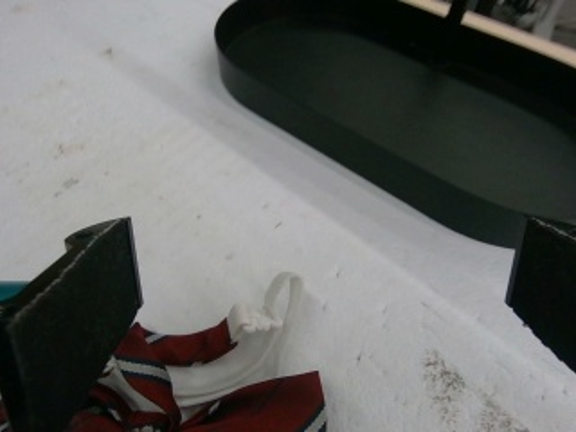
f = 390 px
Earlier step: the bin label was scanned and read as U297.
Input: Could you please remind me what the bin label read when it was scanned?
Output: The bin label read U297.
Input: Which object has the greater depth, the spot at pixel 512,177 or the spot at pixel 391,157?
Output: The spot at pixel 512,177
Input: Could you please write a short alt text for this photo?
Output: A robot gripper's view of a white surface with a dark oval tray and a red striped fabric item.
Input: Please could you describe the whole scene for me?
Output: Two dark gripper fingers come in from the left and right edges above a white surface with scattered specks and smudges. A dark, round-ended tray with a raised rim sits at the upper right. Near the left finger lies a piece of dark red fabric with navy and white stripes, along with a looped white band.
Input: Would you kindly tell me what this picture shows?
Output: It shows a close view from a gripper over a marked white surface, with a black rounded tray at the upper right and a dark red fabric item with striped edges and a white band at the bottom.
